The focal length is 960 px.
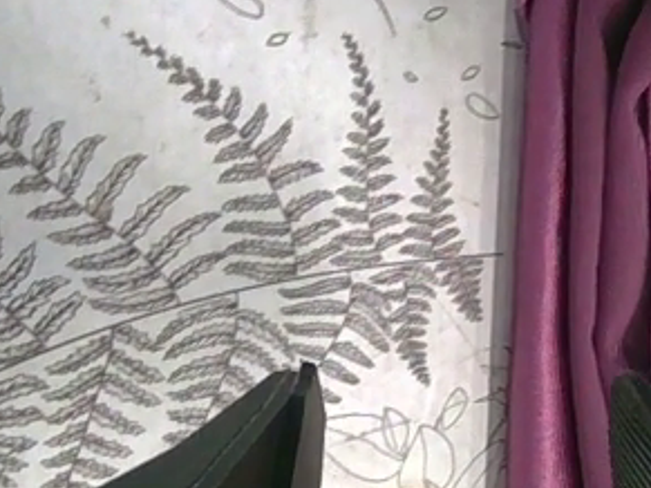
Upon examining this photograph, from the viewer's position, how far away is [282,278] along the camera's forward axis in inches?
7.73

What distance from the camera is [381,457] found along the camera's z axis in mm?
213

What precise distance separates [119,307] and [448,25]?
0.295ft

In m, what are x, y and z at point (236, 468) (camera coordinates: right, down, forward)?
(-0.009, 0.024, 0.103)

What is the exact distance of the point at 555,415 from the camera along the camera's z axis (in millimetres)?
219

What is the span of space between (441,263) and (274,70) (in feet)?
0.189

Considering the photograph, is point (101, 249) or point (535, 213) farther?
point (535, 213)

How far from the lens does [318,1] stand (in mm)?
192

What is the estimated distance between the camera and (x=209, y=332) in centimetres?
19.0

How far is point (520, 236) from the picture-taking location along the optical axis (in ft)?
0.720

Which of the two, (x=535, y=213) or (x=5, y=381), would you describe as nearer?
(x=5, y=381)

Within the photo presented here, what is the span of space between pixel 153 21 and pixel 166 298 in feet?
0.165

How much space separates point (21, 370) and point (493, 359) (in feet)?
0.344

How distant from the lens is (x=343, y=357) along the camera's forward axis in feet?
0.673

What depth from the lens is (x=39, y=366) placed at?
0.176m

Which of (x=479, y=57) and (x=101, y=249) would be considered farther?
(x=479, y=57)

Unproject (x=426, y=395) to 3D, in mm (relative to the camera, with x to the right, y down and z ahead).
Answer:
(23, 34, 217)

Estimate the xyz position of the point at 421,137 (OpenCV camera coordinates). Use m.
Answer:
(0.021, -0.023, 0.207)

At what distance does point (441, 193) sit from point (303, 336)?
0.044 meters

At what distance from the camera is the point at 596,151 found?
210 mm

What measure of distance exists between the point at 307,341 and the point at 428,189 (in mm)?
42
